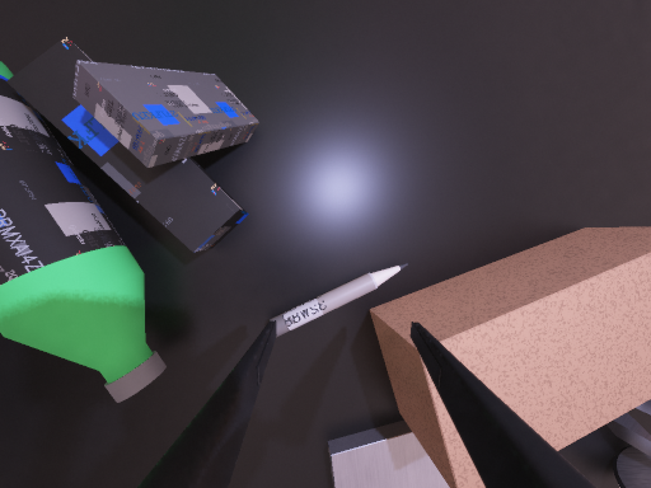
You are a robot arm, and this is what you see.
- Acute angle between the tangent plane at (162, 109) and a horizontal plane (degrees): 49
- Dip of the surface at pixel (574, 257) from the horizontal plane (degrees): 90
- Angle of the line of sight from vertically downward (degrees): 11
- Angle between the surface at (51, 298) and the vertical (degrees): 71
